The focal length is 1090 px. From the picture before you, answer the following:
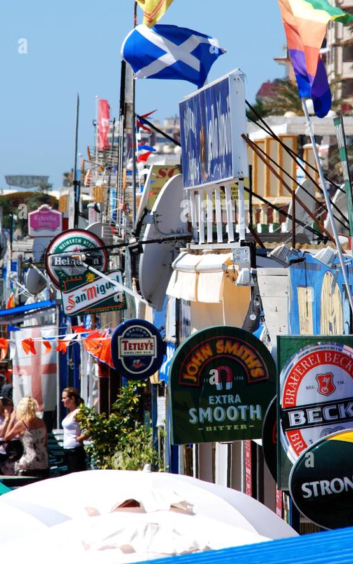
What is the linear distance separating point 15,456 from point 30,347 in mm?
4725

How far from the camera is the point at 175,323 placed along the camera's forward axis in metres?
16.4

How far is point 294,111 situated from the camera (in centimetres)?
5259

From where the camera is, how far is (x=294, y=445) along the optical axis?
26.0 ft

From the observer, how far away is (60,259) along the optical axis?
19160 millimetres

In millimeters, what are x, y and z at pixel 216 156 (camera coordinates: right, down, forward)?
(511, -1609, 13925)

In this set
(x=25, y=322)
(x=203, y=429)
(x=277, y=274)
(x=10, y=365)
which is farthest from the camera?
(x=25, y=322)

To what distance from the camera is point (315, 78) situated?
1005 cm

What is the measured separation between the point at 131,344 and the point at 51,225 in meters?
28.3

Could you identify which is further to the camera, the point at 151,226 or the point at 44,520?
the point at 151,226

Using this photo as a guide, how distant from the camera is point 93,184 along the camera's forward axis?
53.0 m

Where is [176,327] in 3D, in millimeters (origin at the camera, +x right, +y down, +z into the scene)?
(6, 680, 16312)

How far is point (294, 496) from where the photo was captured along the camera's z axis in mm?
6621

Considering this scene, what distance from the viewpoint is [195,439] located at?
31.6ft

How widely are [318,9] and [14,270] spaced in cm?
3794

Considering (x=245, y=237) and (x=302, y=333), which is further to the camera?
(x=245, y=237)

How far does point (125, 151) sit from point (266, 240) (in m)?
5.90

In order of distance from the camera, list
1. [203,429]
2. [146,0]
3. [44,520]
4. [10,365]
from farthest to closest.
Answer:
1. [10,365]
2. [146,0]
3. [203,429]
4. [44,520]

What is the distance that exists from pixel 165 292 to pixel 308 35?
7807 millimetres

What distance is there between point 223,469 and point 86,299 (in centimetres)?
557

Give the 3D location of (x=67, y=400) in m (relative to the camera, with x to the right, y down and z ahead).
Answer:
(-1.71, 1.86, 17.20)

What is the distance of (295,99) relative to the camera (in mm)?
52412

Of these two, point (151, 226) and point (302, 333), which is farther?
point (151, 226)
